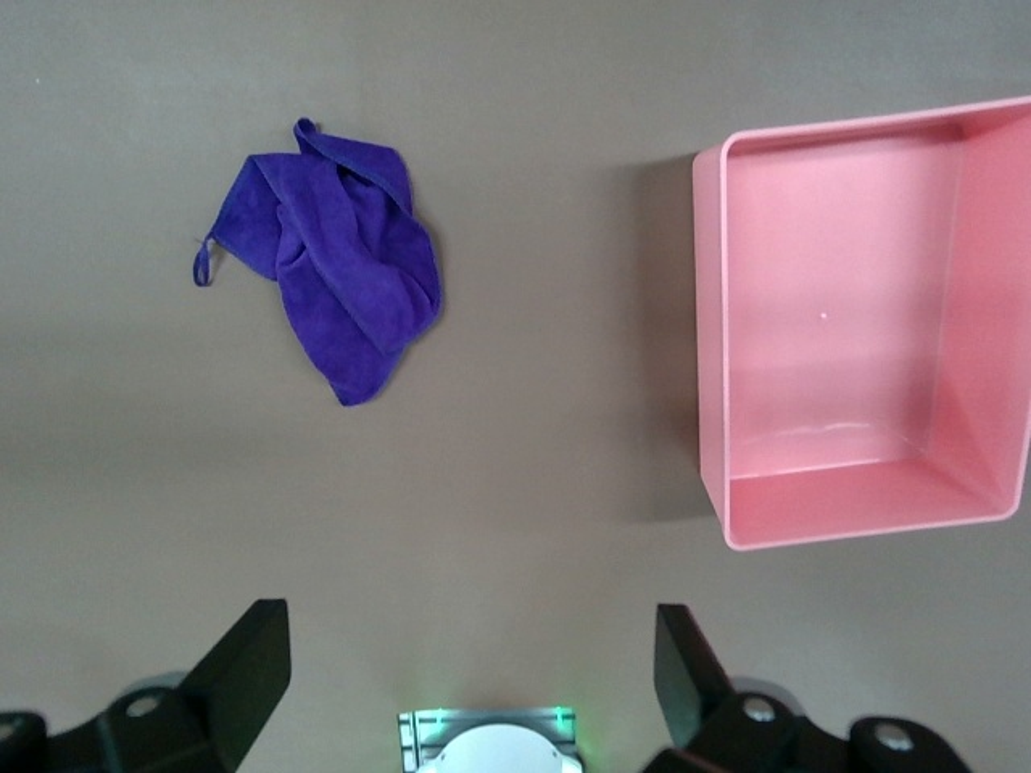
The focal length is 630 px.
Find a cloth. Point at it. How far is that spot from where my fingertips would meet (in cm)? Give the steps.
Where the fingertips would meet: at (478, 616), depth ≈ 16.4 cm
Cloth: at (319, 218), depth ≈ 48.8 cm
Ahead = object depth - fingertip depth = 48.8 - 16.4 = 32.4 cm
Right of the fingertips ≈ -14.6 cm
Down from the fingertips ≈ -19.4 cm
Straight-line distance = sqrt(ahead^2 + right^2 + down^2) = sqrt(32.4^2 + (-14.6)^2 + (-19.4)^2) = 40.5 cm
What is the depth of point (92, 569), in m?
0.61
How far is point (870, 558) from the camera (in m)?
0.63
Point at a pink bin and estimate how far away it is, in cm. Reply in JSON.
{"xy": [864, 245], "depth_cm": 52.7}
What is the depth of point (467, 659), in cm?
66.2
